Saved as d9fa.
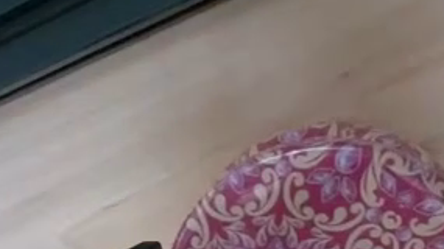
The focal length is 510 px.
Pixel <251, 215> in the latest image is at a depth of 86 millimeters.
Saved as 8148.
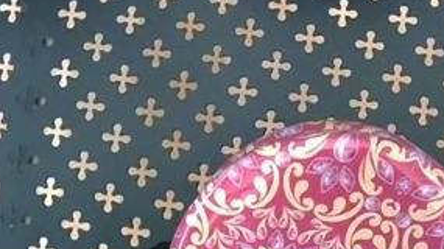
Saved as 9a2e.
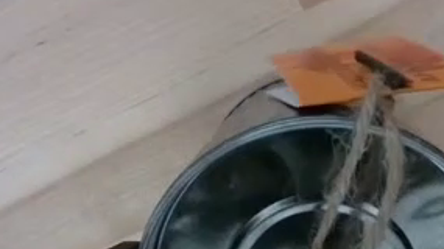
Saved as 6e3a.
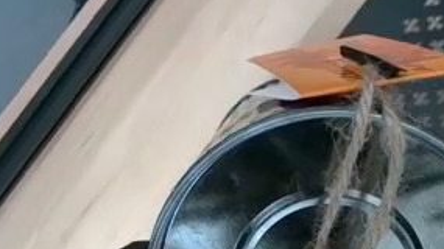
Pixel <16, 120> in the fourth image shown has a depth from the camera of 359 millimeters.
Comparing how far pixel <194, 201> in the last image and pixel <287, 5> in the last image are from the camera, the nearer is pixel <194, 201> in the last image.
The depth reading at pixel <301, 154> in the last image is 98 millimeters.
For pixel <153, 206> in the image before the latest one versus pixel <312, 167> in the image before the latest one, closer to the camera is pixel <312, 167> in the image before the latest one.
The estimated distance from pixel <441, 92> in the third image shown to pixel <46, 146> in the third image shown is 145 millimeters.
